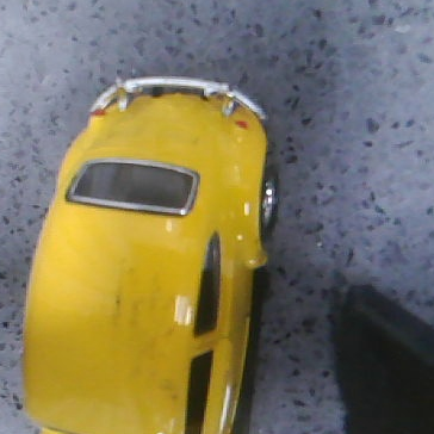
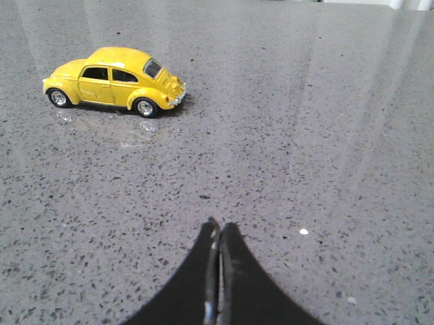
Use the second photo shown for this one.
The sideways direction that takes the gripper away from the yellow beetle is right.
